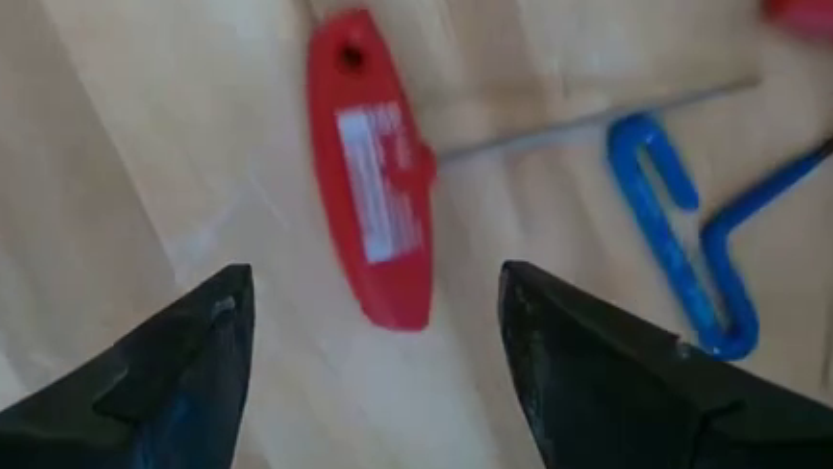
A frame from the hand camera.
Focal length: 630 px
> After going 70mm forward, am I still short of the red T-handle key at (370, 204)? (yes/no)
no
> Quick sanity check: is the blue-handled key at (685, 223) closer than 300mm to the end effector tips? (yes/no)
yes
